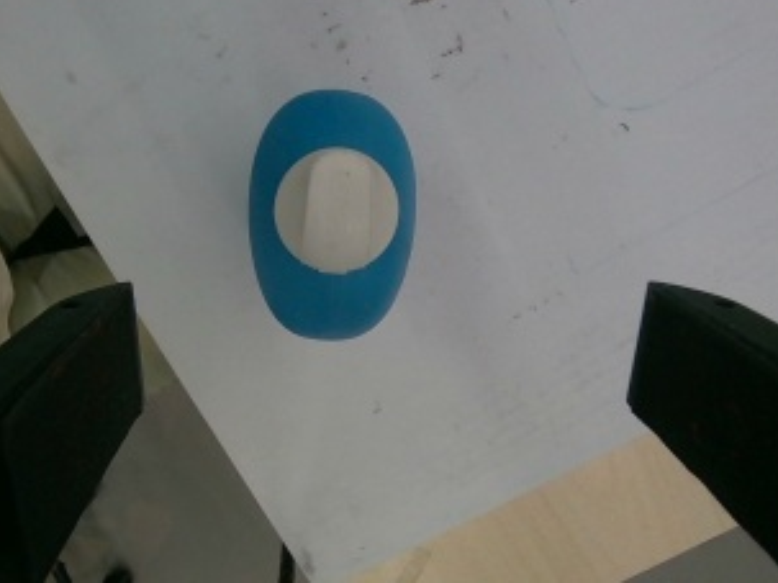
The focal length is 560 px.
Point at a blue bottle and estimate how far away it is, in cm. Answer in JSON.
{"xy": [329, 301], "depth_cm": 17.5}
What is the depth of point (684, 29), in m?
0.323
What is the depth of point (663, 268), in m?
0.349
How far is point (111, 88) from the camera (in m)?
0.319
